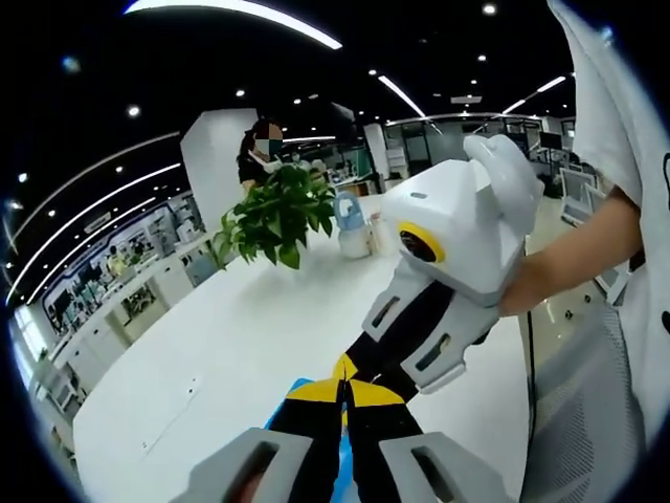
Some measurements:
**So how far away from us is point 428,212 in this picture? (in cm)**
9.9 cm

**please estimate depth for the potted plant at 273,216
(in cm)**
48.5 cm

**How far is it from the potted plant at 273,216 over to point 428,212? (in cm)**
45.0 cm

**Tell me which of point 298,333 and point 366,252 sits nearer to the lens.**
point 298,333

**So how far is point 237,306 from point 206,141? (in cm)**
274.0 cm

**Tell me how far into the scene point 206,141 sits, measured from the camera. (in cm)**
207.7 cm

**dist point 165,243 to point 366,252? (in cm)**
288.2 cm

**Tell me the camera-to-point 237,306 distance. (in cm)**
58.6 cm

